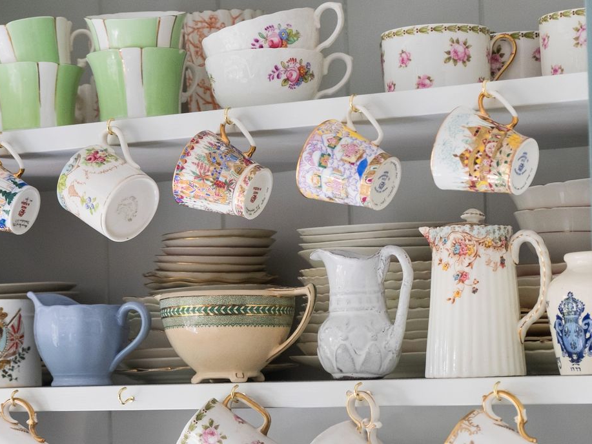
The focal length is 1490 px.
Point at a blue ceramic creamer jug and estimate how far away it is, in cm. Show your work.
Position in the image: (84, 337)
Edges: (35, 334), (141, 343)
Size in the image = √((141 − 35)² + (343 − 334)²) = 106 px
Actual size ≈ 10.1 cm
Distance = focal length × actual size / size in the image = 1490 × 10.1 / 106 = 142.0 cm
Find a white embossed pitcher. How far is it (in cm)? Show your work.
Position in the image: (479, 299)
Edges: (473, 377), (485, 215)
Size in the image = √((485 − 473)² + (377 − 215)²) = 162 px
Actual size ≈ 14.1 cm
Distance = focal length × actual size / size in the image = 1490 × 14.1 / 162 = 129.7 cm
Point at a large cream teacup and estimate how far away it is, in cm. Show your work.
Position in the image: (232, 329)
Edges: (167, 335), (309, 319)
Size in the image = √((309 − 167)² + (335 − 319)²) = 143 px
Actual size ≈ 13.0 cm
Distance = focal length × actual size / size in the image = 1490 × 13.0 / 143 = 135.5 cm
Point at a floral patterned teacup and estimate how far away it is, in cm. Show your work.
Position in the image: (276, 31)
Edges: (202, 44), (344, 20)
Size in the image = √((344 − 202)² + (44 − 20)²) = 144 px
Actual size ≈ 13.3 cm
Distance = focal length × actual size / size in the image = 1490 × 13.3 / 144 = 137.6 cm
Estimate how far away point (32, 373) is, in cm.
145.6
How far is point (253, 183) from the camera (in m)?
1.314
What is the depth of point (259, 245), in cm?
148.3
